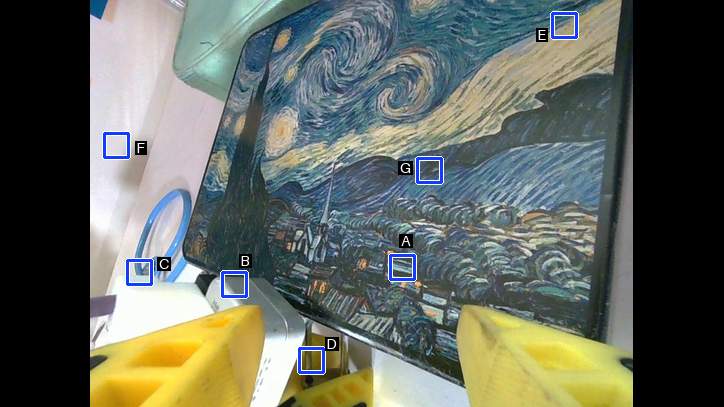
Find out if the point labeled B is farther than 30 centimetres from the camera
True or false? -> false
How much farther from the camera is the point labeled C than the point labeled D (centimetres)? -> 27.2
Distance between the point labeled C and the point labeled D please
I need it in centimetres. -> 39.6
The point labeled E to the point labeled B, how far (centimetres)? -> 15.1
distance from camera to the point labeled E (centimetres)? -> 10.7
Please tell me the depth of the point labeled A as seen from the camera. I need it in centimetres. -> 12.2
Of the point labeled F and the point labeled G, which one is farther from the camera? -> point labeled F
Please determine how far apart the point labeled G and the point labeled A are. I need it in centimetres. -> 3.8
